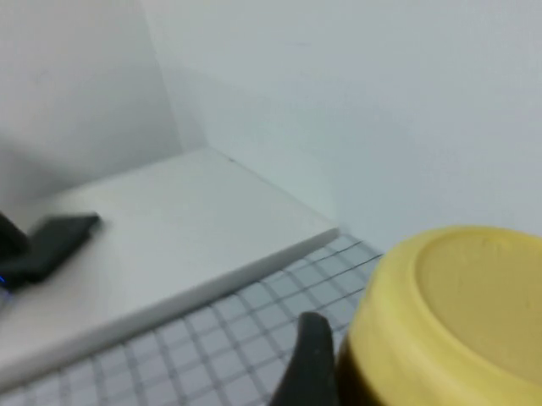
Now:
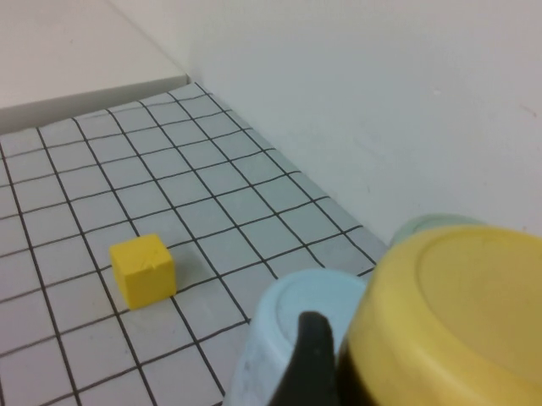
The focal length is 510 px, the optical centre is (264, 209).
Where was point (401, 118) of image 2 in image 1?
out of view
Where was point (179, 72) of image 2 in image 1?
[329, 226]
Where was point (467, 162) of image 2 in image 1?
out of view
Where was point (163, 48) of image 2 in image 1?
[310, 208]
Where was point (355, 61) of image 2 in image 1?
[499, 220]
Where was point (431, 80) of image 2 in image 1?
out of view
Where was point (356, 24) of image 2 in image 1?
[495, 195]
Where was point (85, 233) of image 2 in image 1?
hidden
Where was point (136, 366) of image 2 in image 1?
out of view
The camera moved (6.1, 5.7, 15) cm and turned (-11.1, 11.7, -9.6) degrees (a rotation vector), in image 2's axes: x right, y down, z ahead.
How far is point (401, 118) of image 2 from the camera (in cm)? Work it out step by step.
Match in image 1: out of view, so can't triangulate
Estimated depth ≈ 39.3 cm
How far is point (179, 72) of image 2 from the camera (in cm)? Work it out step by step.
Match in image 1: (329, 226)
Lens distortion: small
With the camera's turn undone = (329, 226) rotated by (11.1, -11.7, 9.6) degrees = (229, 129)
Parallax in y = 129 - 72 = 57 px
Pixels from centre = 129 - 209 = -80 px
Depth = (focal length × move down - pixels from centre × move ahead) / parallax = (510 × 5.7 - (-80) × 15) / 57 = (2907 - (-1200)) / 57 = 4107 / 57 = 72.1 cm
